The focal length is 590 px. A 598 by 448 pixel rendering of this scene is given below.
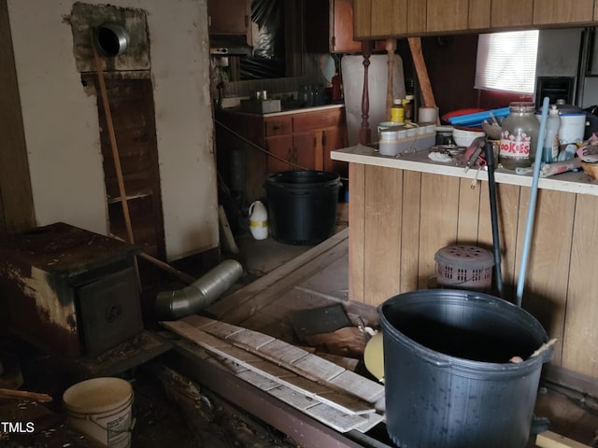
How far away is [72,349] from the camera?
2410mm

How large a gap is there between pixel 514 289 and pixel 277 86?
3.78 meters

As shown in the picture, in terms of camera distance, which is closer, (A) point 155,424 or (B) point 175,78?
(A) point 155,424

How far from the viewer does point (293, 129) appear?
504 centimetres

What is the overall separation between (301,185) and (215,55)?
4.32ft

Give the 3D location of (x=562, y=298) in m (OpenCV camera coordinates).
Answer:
(1.04, 0.29, 2.33)

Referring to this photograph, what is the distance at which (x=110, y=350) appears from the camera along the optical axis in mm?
2527

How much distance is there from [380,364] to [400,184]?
0.85 m

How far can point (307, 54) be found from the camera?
593 centimetres

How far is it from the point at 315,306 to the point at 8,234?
161cm

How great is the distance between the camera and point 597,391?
2289mm

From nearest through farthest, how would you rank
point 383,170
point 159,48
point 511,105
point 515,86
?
point 511,105, point 383,170, point 159,48, point 515,86

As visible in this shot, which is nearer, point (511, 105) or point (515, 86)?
point (511, 105)

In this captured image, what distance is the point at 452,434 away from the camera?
1.79 m

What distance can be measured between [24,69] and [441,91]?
408 cm

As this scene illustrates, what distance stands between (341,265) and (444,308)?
1629mm

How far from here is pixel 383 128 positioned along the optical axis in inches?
110

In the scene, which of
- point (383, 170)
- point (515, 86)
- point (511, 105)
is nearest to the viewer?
point (511, 105)

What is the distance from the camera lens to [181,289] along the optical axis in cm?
315

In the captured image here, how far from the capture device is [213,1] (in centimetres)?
432

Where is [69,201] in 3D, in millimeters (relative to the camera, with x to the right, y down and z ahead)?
(-1184, -118, 3045)

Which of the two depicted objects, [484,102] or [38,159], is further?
[484,102]

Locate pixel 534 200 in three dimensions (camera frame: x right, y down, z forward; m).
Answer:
(0.89, -0.09, 2.22)
